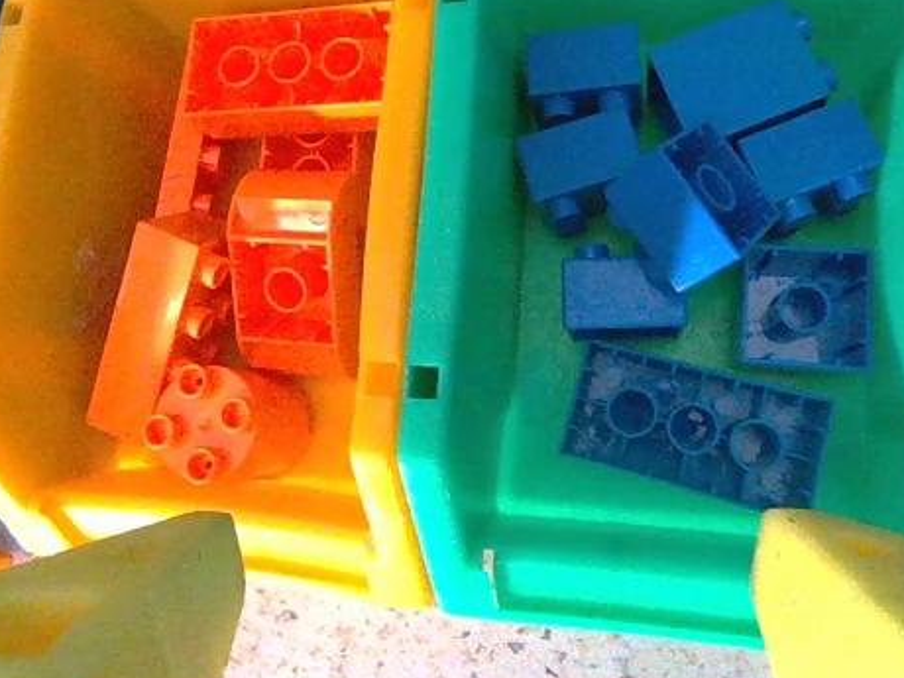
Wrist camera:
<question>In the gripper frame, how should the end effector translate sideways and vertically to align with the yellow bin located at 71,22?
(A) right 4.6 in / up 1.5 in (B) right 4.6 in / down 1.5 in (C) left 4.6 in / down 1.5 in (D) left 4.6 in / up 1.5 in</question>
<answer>(D) left 4.6 in / up 1.5 in</answer>
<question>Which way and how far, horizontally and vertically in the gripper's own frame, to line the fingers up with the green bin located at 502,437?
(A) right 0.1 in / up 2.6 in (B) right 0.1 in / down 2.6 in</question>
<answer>(B) right 0.1 in / down 2.6 in</answer>
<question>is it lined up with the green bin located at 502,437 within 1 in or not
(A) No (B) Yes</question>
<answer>(A) No</answer>
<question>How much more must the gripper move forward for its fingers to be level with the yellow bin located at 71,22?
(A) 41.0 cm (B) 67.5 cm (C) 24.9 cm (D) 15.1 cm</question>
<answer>(D) 15.1 cm</answer>
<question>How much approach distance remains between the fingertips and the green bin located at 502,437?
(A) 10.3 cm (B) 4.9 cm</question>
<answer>(A) 10.3 cm</answer>
